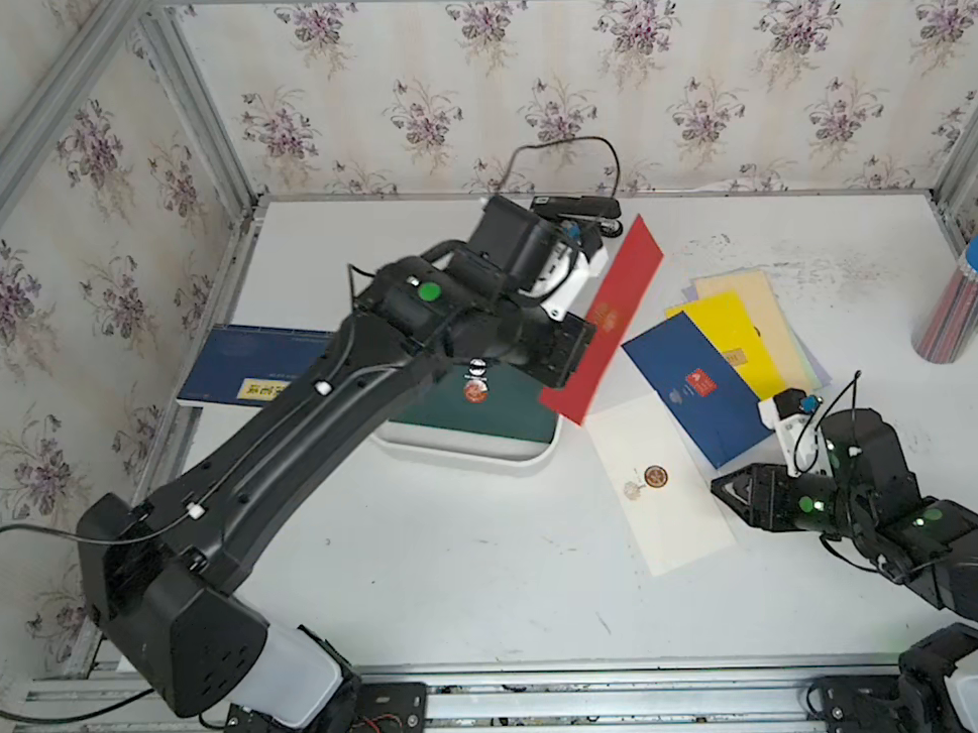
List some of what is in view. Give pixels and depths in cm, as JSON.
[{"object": "blue-lidded pencil tube", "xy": [954, 315], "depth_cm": 95.3}]
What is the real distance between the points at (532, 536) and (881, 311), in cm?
61.2
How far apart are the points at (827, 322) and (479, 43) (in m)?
0.648
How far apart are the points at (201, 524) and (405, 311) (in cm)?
17.4
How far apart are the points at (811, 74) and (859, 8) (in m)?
0.113
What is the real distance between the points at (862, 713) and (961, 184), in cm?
84.0
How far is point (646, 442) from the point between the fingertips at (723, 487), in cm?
13.1
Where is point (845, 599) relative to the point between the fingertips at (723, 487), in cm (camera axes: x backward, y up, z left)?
2.0, -12.0, -13.4
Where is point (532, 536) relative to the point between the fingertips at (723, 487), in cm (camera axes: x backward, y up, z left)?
-2.2, -6.5, 22.1
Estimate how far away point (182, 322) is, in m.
1.095
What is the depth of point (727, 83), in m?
1.122
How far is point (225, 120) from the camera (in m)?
1.142
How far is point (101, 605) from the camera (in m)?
0.438
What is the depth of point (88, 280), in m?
0.889
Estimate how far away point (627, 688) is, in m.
0.785
